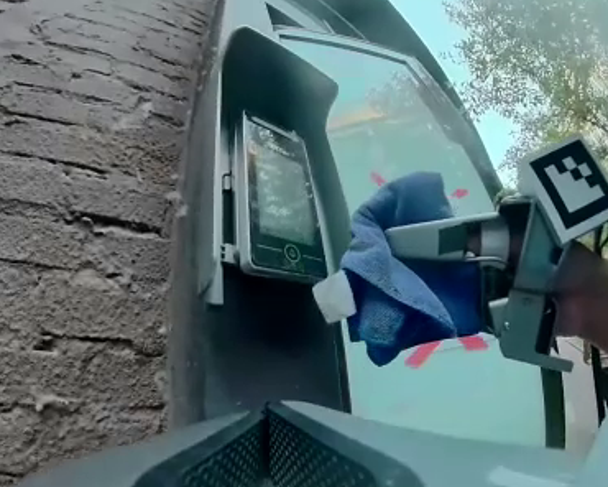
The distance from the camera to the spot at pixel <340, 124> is 73.7 centimetres.
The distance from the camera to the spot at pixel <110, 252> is 21.5 centimetres.
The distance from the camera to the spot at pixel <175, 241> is 27.1 centimetres.
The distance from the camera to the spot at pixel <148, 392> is 18.2 centimetres.
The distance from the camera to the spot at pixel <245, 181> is 18.1 centimetres.
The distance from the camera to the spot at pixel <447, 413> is 41.9 centimetres.
